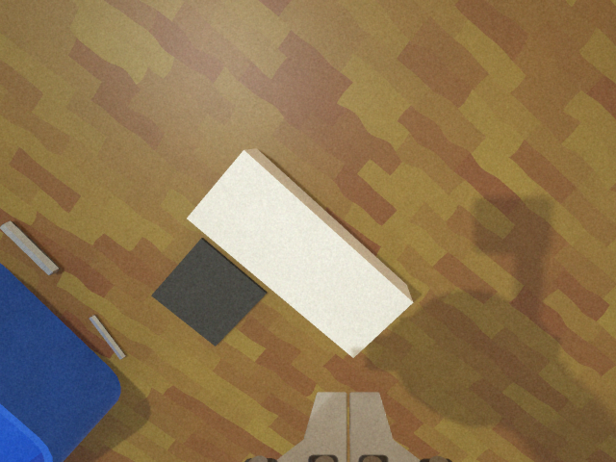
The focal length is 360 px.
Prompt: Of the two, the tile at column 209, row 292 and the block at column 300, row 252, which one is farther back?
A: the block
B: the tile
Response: B

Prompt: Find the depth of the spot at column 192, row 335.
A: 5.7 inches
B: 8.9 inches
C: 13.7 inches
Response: B

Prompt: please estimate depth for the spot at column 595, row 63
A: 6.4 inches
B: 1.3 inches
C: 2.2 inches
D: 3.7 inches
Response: A

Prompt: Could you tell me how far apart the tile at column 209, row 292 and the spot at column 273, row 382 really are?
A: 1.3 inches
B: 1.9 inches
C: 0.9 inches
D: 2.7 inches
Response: D

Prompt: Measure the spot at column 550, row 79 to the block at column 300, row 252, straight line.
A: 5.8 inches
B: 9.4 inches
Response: A

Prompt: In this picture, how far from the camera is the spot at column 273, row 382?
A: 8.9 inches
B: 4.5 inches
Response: A

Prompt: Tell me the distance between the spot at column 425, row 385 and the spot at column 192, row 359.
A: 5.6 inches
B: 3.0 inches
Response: A

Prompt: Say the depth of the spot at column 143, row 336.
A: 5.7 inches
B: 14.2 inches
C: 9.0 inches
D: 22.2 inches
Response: C

